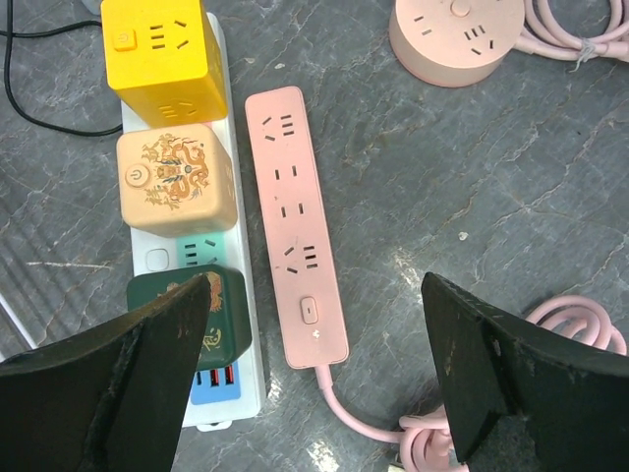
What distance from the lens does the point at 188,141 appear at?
0.716 ft

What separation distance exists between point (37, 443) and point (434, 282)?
11.4 cm

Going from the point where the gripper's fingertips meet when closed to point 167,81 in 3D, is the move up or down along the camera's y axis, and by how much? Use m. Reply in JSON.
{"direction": "up", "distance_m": 0.110}

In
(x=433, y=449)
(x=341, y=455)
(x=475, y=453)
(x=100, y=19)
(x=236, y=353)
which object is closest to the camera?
(x=475, y=453)

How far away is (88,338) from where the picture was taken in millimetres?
87

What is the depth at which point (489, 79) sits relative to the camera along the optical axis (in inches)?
12.51

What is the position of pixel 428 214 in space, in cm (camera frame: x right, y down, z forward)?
(8.6, -1.8, 30.3)

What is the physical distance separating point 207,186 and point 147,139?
0.147 feet

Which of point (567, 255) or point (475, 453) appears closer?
point (475, 453)

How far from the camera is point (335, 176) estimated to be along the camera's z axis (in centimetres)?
30.7

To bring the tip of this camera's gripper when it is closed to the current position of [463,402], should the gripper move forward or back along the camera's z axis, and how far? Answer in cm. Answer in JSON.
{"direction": "back", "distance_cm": 4.1}

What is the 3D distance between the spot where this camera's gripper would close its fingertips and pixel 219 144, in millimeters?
126

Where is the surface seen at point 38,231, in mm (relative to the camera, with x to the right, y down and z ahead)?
(-223, -5, 301)

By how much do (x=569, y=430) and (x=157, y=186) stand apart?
0.688 ft

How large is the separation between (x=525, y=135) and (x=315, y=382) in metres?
0.257

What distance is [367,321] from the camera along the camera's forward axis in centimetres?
29.3

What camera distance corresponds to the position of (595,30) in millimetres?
323

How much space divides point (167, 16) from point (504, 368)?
25.3 centimetres

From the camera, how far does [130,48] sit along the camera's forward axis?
223 mm

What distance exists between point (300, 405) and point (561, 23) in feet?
1.247

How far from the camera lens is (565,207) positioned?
0.997 feet

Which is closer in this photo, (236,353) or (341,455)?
(236,353)

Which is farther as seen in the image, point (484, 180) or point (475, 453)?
point (484, 180)

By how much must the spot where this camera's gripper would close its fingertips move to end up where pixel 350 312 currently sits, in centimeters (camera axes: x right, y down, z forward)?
(2.5, 3.8, 14.4)

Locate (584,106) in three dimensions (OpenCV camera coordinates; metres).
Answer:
(0.218, -0.108, 0.315)

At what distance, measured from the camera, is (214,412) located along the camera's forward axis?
255 mm

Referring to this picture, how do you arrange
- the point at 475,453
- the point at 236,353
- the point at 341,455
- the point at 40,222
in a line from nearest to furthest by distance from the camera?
the point at 475,453
the point at 236,353
the point at 341,455
the point at 40,222
